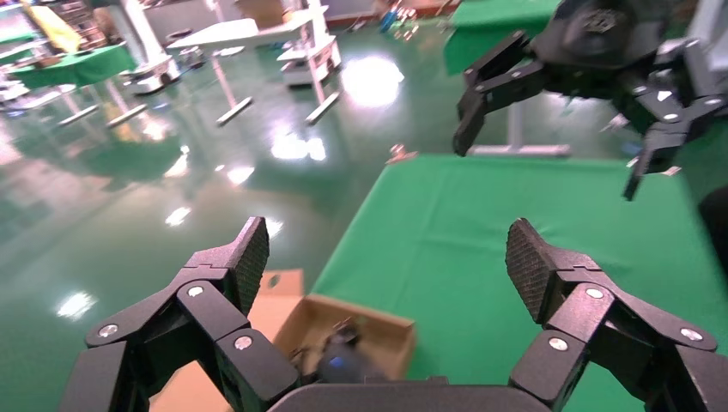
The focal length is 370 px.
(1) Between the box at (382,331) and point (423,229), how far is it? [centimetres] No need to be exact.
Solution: 26
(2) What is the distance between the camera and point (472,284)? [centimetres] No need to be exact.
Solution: 62
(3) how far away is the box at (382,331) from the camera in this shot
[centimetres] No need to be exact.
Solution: 54
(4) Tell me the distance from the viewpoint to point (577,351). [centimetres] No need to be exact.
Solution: 8
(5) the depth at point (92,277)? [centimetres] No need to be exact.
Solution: 183
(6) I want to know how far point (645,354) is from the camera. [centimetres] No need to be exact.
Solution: 9
